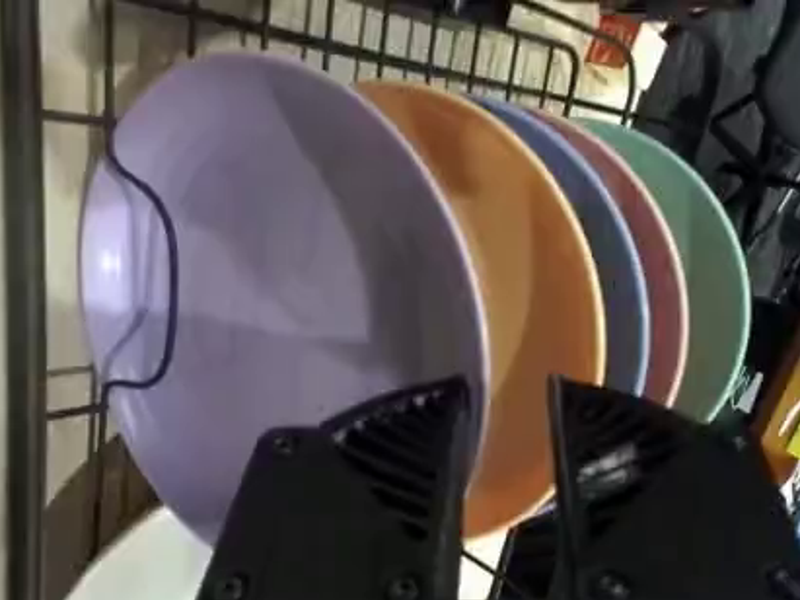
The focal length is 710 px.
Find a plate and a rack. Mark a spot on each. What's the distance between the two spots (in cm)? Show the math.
Plate: at (713, 262), depth ≈ 30.9 cm
Rack: at (448, 39), depth ≈ 34.7 cm
Offset in the image plane ≈ 16.3 cm
Depth offset = 34.7 - 30.9 = 3.8 cm
Total distance = sqrt(offset in the image plane^2 + depth offset^2) = sqrt(16.3^2 + 3.8^2) = 16.7 cm
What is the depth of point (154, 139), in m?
0.222
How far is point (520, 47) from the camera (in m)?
0.376
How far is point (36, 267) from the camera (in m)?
0.254
